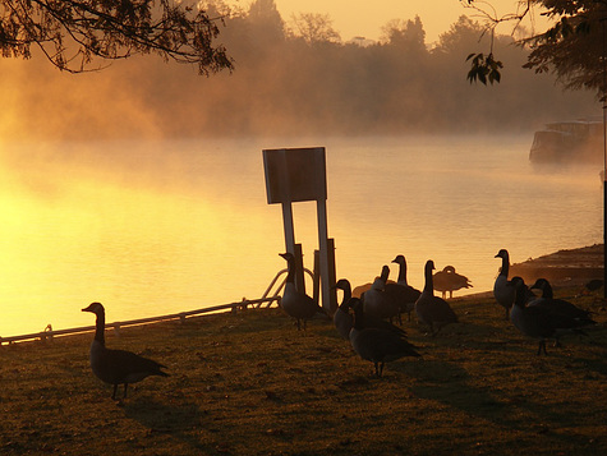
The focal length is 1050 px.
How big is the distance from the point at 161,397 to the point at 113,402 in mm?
644

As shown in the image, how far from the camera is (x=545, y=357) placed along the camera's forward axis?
15451 millimetres

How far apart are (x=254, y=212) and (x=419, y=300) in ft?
170

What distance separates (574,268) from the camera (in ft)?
96.3

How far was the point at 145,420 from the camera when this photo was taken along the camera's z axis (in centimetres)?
1278

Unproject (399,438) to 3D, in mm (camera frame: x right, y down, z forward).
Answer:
(1035, 2277, 11313)

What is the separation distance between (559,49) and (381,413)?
2526 centimetres

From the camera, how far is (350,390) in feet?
45.7

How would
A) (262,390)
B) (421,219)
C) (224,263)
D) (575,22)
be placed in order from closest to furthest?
(262,390)
(575,22)
(224,263)
(421,219)

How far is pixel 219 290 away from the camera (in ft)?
121

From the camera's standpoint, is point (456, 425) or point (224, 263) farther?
point (224, 263)

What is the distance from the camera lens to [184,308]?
33367mm

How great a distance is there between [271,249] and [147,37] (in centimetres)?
3429

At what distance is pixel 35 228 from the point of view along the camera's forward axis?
60.4 meters

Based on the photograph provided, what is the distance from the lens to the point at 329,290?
22398 millimetres

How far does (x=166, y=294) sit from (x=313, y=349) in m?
19.7

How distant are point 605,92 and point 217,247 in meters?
22.6

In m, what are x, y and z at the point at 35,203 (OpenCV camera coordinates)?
(-19.26, -1.74, 75.36)

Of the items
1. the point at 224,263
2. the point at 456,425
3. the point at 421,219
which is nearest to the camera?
the point at 456,425

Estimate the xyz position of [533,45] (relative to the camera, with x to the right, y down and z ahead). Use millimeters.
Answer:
(8372, -6650, 38214)

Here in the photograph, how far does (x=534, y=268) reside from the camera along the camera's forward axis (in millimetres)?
29638

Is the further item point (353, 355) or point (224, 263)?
point (224, 263)

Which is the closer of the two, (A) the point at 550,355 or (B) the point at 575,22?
(A) the point at 550,355
